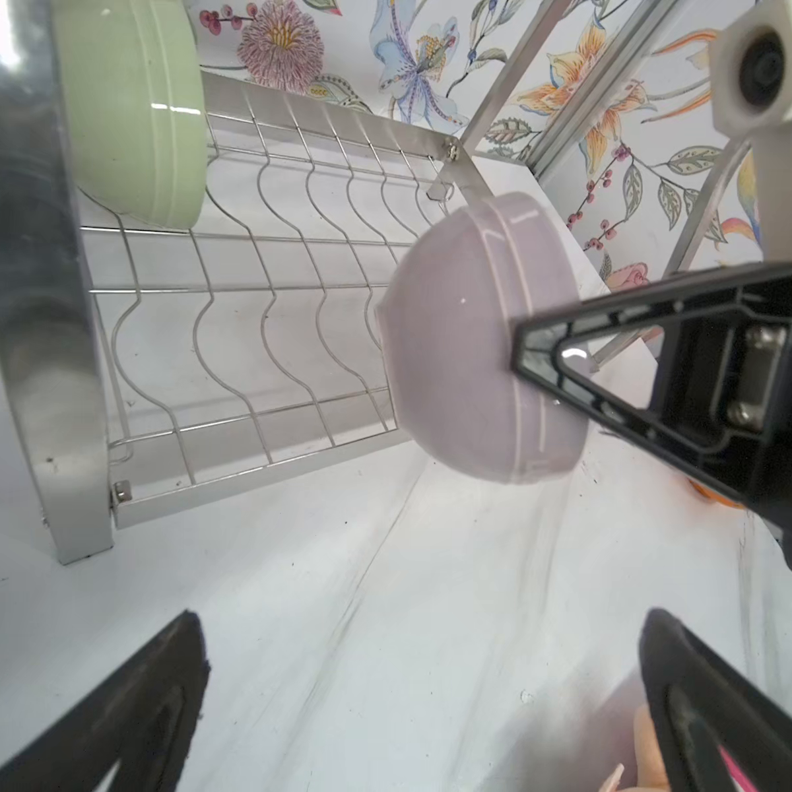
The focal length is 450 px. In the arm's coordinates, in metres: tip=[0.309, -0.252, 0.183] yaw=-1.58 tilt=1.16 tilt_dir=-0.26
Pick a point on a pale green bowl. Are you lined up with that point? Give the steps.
Pale green bowl: at (125, 42)
Spot straight below the gripper: (240, 696)
Error right in the picture ≈ -0.130 m
Error up in the picture ≈ 0.223 m
Picture right, in the arm's axes = (cos(yaw), sin(yaw)) = (cos(-1.58), sin(-1.58)) = (-0.009, -1.000)
Picture up, in the arm's axes = (-sin(yaw), cos(yaw)) = (1.000, -0.009)
Move = error right × picture right + error up × picture up = -0.130 × (-0.009, -1.000) + 0.223 × (1.000, -0.009) = (0.224, 0.128) m
Goal = tip + move = (0.309, -0.252) + (0.224, 0.128) = (0.533, -0.124) m
Distance to move = √(0.224² + 0.128²) = 0.258 m
Lined up (within 0.02 m)? 0.258 ≥ 0.02, so no
